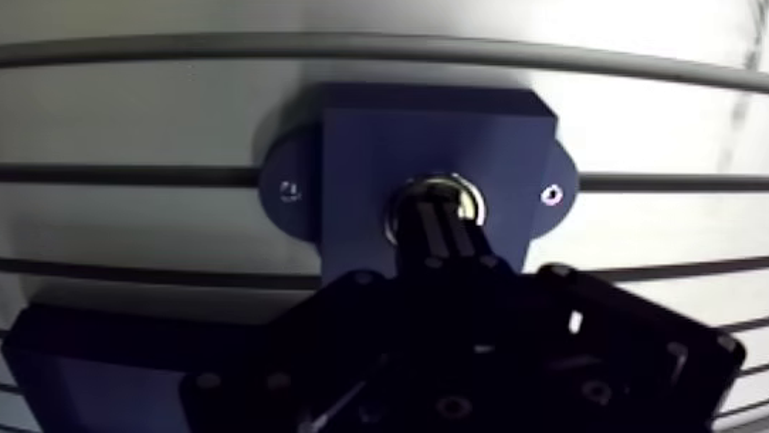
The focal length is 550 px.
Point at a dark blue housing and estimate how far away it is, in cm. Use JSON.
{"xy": [429, 134], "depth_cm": 16.7}
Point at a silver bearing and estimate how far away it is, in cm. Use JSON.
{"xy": [470, 198], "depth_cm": 17.5}
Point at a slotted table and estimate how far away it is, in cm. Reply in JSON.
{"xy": [166, 84], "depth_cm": 18.1}
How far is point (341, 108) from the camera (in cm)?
16.3
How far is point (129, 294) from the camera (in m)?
0.227
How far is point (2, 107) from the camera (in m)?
0.182
